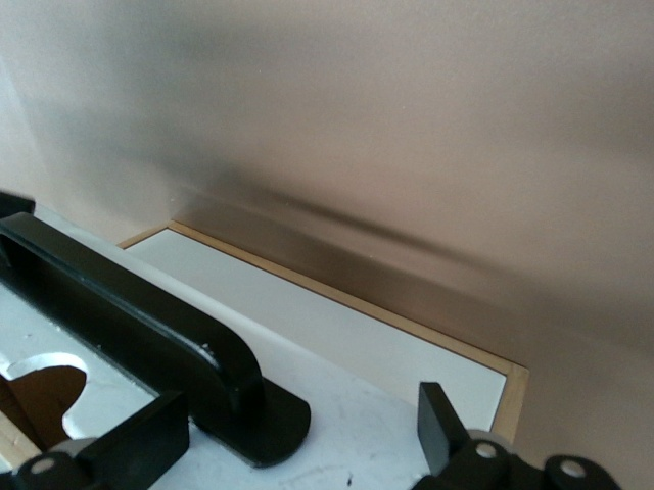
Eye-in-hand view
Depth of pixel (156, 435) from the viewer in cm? 12.7 cm
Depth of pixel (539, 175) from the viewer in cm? 19.3 cm
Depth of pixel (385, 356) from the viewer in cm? 25.4 cm
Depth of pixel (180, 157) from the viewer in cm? 33.6 cm
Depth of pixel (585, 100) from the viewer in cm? 16.9 cm
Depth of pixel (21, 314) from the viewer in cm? 18.1 cm
